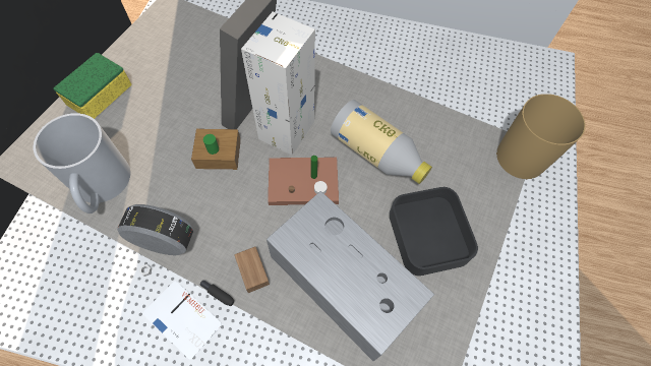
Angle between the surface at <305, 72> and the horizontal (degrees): 90 degrees
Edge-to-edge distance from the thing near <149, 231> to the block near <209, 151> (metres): 0.098 m
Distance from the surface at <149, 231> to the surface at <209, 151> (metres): 0.153 m
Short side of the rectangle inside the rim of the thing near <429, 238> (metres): 0.088 m
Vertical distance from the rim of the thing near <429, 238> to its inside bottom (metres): 0.028 m
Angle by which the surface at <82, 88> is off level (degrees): 0 degrees
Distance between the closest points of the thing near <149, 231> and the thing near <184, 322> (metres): 0.033 m
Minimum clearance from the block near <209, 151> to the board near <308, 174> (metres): 0.046 m
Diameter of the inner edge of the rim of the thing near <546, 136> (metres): 0.079 m
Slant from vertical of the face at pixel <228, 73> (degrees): 0 degrees
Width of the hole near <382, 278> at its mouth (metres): 0.012 m
